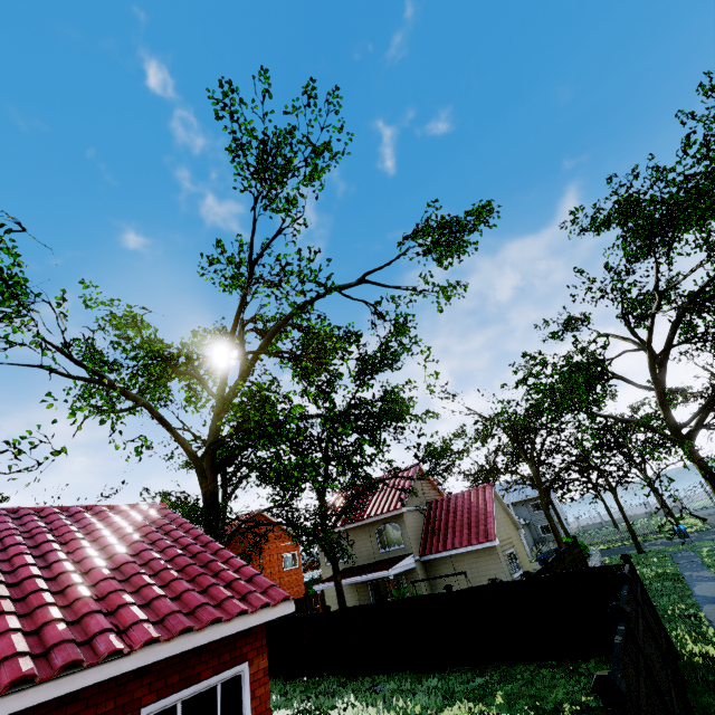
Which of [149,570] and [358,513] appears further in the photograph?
[358,513]

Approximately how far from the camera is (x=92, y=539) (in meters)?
8.24

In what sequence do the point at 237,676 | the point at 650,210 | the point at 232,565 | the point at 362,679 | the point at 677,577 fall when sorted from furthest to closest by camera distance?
the point at 677,577 → the point at 362,679 → the point at 650,210 → the point at 232,565 → the point at 237,676

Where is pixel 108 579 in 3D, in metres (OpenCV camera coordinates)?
(-4.67, 4.17, 6.71)

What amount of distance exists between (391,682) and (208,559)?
9.34m

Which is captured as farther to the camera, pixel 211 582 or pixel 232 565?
pixel 232 565

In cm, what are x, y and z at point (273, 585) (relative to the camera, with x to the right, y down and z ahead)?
(-186, 504, 789)

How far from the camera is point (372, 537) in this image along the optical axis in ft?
82.5

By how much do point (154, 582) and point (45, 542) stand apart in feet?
8.99

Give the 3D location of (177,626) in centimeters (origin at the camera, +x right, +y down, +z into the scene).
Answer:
(-296, 441, 586)

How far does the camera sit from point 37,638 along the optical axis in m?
5.06

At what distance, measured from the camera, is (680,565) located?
66.9 ft

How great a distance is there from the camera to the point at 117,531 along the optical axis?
8883 mm

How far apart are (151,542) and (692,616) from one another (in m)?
18.1

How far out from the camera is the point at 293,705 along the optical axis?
13266 mm

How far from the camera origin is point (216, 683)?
6469 millimetres

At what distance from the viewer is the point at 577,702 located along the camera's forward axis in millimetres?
8500

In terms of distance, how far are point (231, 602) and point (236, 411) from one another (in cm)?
881

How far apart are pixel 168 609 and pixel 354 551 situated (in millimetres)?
21902

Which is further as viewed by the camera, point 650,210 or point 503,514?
point 503,514

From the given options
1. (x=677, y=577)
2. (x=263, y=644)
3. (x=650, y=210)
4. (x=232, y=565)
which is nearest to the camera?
(x=263, y=644)

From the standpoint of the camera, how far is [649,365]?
13.8 metres

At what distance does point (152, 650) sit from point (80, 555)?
3.18 m
